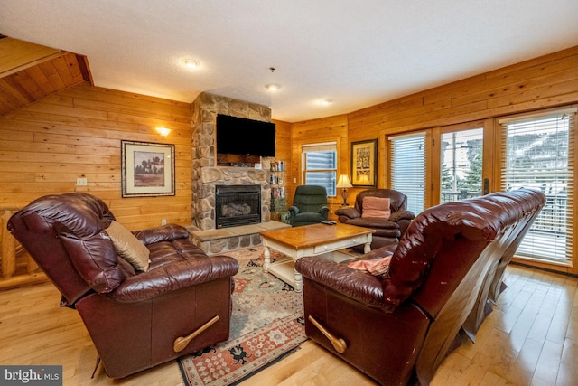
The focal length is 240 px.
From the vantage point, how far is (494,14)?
224 centimetres

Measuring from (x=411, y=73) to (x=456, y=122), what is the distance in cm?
110

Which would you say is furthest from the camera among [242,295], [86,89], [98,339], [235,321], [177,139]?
[177,139]

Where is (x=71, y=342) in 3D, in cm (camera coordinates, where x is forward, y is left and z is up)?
(173, 154, -106)

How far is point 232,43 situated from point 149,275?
95.6 inches

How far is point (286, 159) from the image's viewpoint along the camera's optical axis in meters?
6.22

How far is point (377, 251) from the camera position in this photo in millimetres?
2152

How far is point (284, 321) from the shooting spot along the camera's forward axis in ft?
6.48

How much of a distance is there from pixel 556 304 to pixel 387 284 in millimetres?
2340

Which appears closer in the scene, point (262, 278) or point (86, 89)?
point (262, 278)

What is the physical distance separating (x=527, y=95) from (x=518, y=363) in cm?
324

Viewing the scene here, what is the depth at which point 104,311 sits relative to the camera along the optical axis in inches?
50.3

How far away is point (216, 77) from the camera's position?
347 cm

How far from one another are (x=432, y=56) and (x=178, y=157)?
420 centimetres

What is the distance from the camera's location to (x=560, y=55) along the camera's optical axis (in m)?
2.88

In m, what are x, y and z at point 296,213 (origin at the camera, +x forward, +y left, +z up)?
(4.74, -0.15, -0.40)

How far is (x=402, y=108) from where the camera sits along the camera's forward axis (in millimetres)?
4445

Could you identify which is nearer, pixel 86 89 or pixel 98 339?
pixel 98 339

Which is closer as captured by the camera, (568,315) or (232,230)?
(568,315)

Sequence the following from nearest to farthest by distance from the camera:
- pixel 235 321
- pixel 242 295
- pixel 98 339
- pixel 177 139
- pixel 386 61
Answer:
pixel 98 339, pixel 235 321, pixel 242 295, pixel 386 61, pixel 177 139

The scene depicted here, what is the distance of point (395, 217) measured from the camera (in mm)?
3857

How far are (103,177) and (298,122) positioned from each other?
166 inches

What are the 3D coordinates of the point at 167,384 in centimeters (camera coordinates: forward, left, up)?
(137, 68, -107)
